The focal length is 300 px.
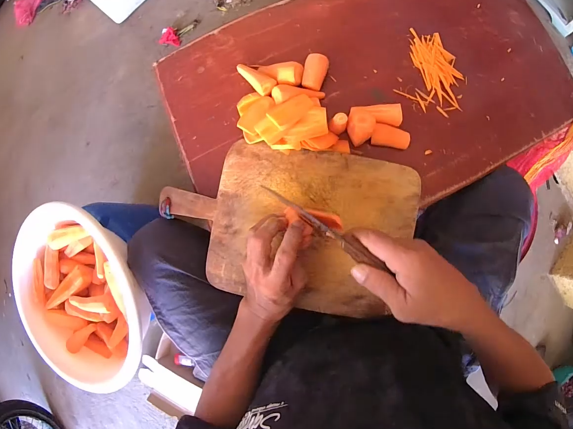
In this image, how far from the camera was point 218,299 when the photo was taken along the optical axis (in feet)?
1.42

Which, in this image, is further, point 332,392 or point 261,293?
point 261,293

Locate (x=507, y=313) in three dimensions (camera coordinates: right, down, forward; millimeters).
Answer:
(763, 352, 800)

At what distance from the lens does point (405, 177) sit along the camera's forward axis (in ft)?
1.36

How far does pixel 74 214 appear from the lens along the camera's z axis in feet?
1.39

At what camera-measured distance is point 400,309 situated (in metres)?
0.27

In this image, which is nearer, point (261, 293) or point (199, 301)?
point (261, 293)

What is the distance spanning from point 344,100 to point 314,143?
0.11 m

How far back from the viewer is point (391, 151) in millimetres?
442

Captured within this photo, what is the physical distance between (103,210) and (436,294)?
699 millimetres

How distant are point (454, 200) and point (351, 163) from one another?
0.801ft

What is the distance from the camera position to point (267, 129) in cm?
41.8

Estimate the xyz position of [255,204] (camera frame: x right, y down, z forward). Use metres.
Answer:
(-0.045, -0.014, 0.441)

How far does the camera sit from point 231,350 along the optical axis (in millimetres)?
390

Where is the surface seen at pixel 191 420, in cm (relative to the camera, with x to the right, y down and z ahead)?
(-14.1, 30.7, 35.7)

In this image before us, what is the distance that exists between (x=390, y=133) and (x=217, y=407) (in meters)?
0.47

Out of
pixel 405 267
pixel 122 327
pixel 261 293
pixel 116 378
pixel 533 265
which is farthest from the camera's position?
pixel 533 265

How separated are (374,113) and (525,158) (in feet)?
1.41

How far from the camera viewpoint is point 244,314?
0.40m

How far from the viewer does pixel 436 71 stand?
42.5 cm

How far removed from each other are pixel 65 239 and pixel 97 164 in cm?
59.0

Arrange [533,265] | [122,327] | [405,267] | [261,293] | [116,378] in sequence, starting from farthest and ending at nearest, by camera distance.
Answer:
[533,265] → [122,327] → [116,378] → [261,293] → [405,267]

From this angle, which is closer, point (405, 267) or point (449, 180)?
point (405, 267)
